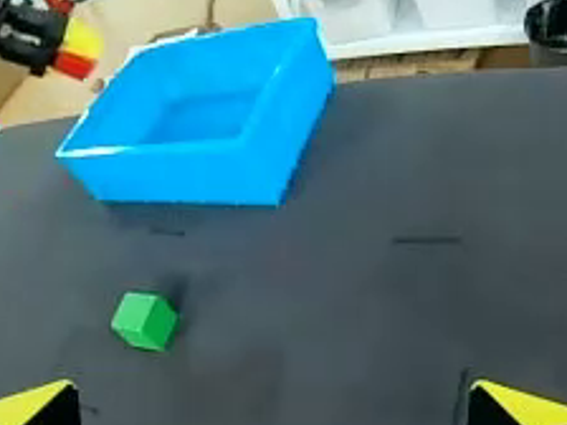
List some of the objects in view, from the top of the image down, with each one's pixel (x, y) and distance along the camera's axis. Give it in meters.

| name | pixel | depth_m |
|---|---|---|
| blue plastic bin | [226, 117] | 0.534 |
| green cube | [140, 320] | 0.352 |

